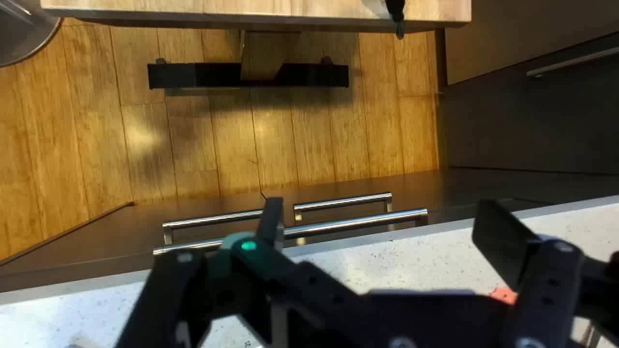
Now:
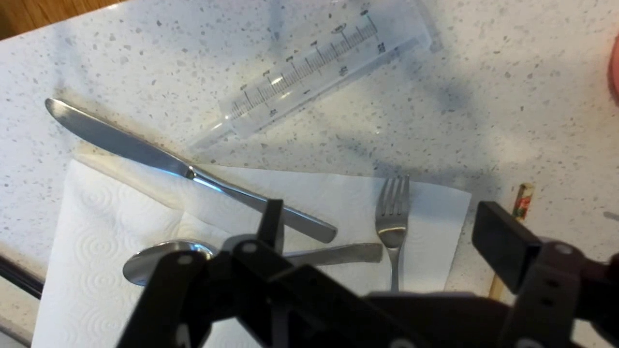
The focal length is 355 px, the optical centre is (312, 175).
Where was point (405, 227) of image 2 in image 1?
out of view
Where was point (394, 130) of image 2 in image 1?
out of view
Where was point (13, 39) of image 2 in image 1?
[53, 300]
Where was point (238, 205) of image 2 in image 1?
out of view
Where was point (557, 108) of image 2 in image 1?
out of view
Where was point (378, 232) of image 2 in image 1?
out of view
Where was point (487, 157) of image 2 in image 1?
out of view
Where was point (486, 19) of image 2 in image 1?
hidden
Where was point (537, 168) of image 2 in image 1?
out of view
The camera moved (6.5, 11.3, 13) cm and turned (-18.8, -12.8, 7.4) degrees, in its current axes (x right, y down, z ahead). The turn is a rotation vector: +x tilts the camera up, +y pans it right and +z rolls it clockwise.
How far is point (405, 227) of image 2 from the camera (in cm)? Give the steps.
In image 1: out of view, so can't triangulate
Depth by eye: about 28.1 cm
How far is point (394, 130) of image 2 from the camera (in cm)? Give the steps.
In image 1: out of view, so can't triangulate
Depth by eye: about 25.8 cm
